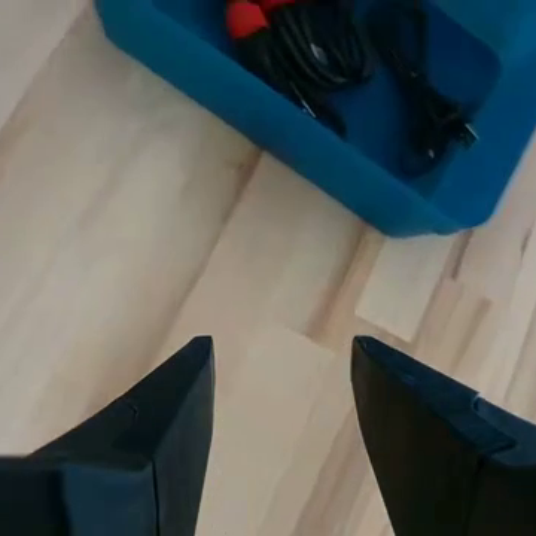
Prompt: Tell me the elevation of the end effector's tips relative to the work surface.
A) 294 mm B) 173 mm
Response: B

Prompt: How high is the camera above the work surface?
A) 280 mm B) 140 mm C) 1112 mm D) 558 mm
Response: A

